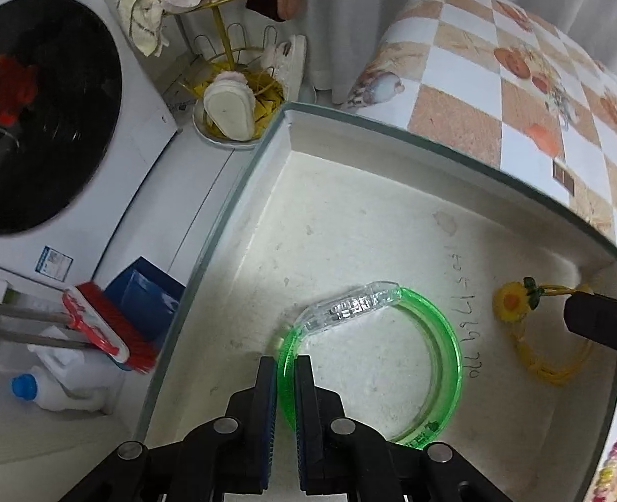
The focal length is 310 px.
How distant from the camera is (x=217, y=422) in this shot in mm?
72

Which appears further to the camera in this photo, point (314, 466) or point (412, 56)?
point (412, 56)

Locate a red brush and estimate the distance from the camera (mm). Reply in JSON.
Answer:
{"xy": [108, 330], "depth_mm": 527}

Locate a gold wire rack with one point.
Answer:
(228, 43)

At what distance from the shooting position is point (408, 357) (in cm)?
12.5

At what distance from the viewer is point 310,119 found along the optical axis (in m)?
0.14

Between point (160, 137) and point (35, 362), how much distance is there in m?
0.70

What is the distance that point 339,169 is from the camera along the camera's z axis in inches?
6.29

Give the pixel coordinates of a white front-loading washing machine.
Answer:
[18, 114]

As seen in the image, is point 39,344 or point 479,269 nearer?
point 479,269

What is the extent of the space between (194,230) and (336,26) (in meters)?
0.66

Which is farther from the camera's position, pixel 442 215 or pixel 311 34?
pixel 311 34

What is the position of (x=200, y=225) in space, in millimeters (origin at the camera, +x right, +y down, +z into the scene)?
(-286, -73, 788)

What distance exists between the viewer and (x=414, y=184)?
0.507 ft

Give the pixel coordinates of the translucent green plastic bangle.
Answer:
(444, 345)

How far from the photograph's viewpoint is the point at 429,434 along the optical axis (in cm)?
10.8

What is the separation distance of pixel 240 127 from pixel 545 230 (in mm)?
782

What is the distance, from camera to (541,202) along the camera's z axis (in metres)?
0.12

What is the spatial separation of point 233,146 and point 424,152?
808 mm

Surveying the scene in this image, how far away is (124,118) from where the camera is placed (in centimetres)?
62.4

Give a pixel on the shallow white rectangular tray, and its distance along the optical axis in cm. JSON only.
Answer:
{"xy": [234, 224], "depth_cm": 12.1}

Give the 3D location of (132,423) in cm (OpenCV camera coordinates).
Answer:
(-44.3, 42.7, 60.0)
